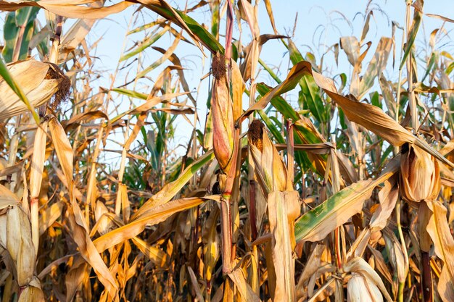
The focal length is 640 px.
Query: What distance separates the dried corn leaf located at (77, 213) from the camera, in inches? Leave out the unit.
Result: 56.8
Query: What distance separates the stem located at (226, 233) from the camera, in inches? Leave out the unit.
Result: 52.8
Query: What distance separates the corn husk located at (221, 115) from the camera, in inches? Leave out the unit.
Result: 51.1
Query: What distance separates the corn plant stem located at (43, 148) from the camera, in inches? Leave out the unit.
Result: 56.9
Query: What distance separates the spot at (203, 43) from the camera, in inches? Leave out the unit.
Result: 56.3
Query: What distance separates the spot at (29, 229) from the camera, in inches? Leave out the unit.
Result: 54.6
